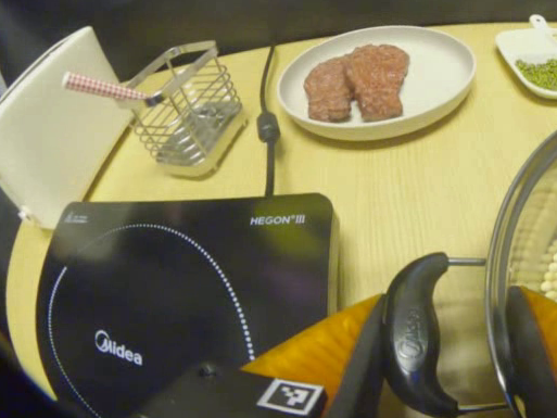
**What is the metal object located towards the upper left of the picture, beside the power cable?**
A wire basket

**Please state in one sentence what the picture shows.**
The picture shows a tabletop with cooking equipment and food, viewed from a camera mounted near a gripper.

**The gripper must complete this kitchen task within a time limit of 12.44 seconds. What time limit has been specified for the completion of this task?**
The specified time limit is 12.44 seconds.

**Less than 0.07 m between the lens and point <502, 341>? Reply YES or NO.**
NO.

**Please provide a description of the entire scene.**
A light wood-toned table holds a black Midea induction cooktop, a wire basket with a checkered handle, and a white oval plate bearing brown pieces that resemble meat. A small white dish of green items stands at the upper right, and a round transparent object with a metal rim is partly visible at the right edge. Orange and black gripper parts extend into the lower part of the view, near a curved black handle.

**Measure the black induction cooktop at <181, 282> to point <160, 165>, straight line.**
0.206 m.

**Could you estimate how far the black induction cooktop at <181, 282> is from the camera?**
0.208 m.

